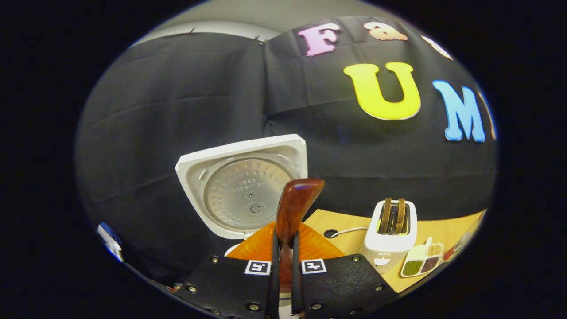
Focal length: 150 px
Operator: How much more distant from the viewpoint is point column 227, row 122 than point column 392, row 134, in mm? Answer in a sentence.
Robot: The camera's distance to point column 227, row 122 is greater than its distance to point column 392, row 134 by 369mm.
Operator: When you look at this photo, can you tell me which of the two, point column 296, row 131 or point column 353, row 95, is positioned farther away from the camera that took it? Answer in a sentence.
Robot: Comparing how far point column 296, row 131 and point column 353, row 95 are from the camera, the farther is point column 296, row 131.
Operator: Where along the depth axis is point column 350, row 206, counting from the camera, in mm? Answer in a sentence.
Robot: Point column 350, row 206 lies at roughly 679mm from the camera.
Operator: Depth-wise, point column 389, row 84 or point column 330, row 254: which comes first? Answer in a sentence.
Robot: In this photo, of point column 389, row 84 and point column 330, row 254, the one closer to the camera is point column 330, row 254.
